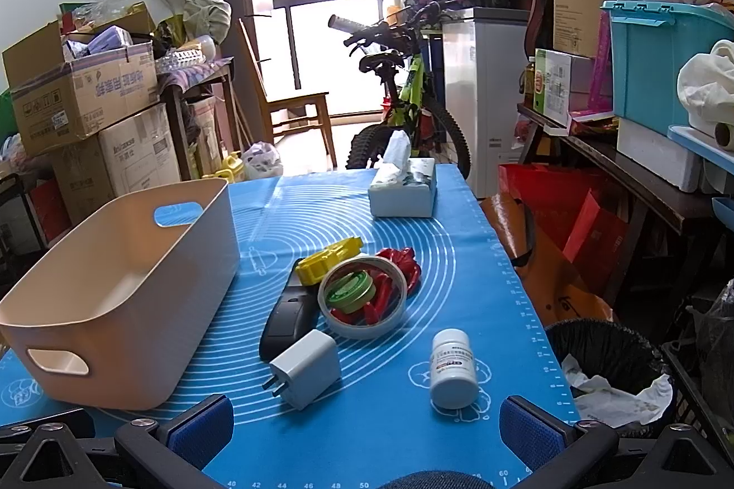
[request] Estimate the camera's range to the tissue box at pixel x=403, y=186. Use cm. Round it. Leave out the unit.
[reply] 57
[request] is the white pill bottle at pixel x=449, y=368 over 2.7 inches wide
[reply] no
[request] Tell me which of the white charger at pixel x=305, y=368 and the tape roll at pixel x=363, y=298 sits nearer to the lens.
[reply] white charger
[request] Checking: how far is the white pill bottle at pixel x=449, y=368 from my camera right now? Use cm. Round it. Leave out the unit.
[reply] 31
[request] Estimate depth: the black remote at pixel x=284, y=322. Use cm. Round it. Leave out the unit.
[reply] 39
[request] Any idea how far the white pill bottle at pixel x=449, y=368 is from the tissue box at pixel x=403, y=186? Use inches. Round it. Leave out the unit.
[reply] 13
